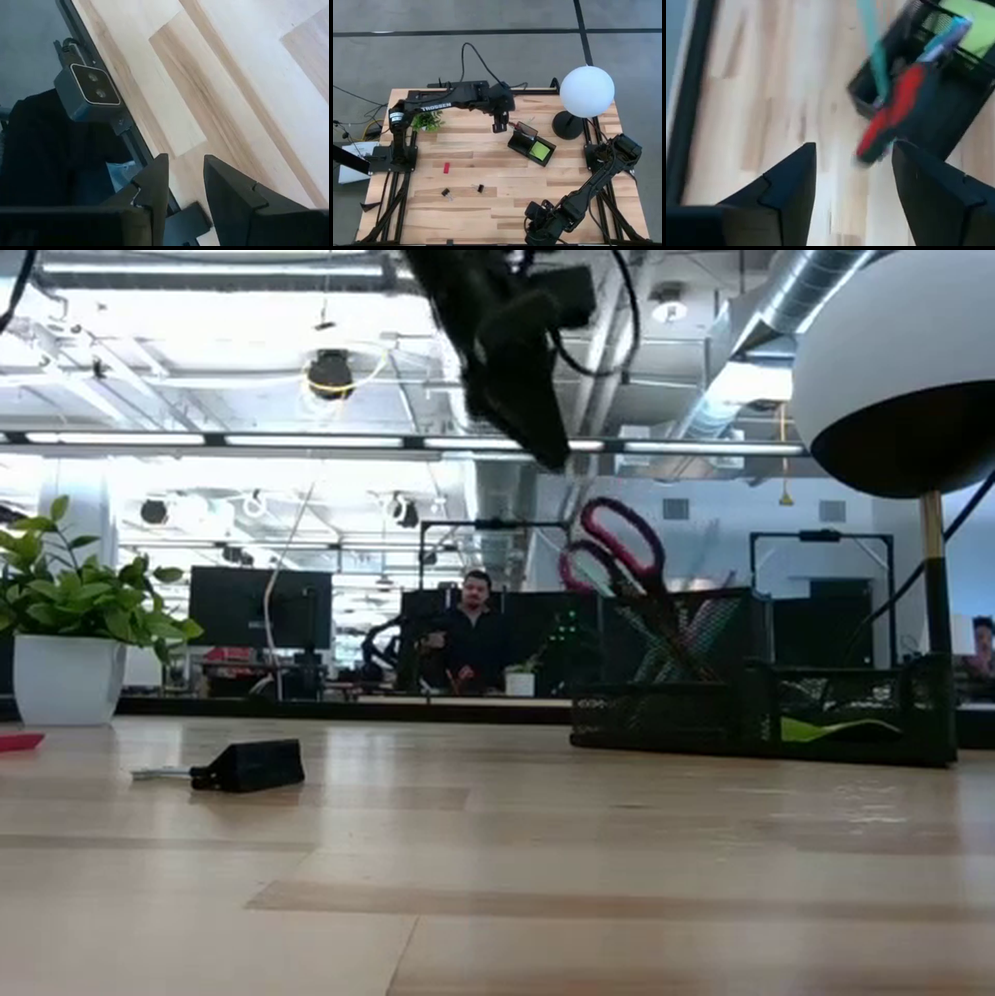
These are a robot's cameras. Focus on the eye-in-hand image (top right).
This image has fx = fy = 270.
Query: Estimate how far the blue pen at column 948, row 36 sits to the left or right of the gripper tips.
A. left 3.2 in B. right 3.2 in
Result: B.
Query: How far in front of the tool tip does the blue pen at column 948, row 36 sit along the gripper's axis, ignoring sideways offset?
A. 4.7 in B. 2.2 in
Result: A.
